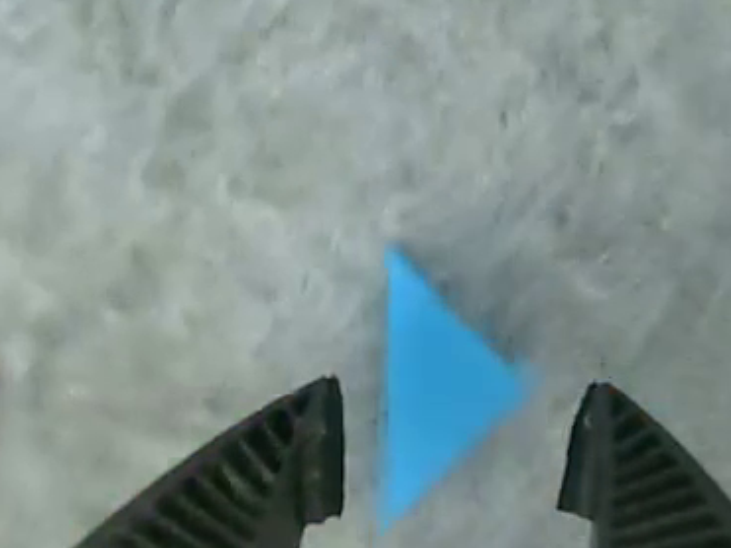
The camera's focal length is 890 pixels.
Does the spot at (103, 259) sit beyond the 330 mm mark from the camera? No.
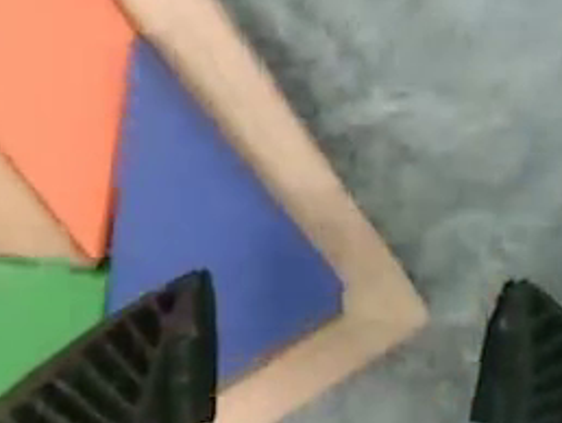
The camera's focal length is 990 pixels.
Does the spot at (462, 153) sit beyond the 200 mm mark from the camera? No.
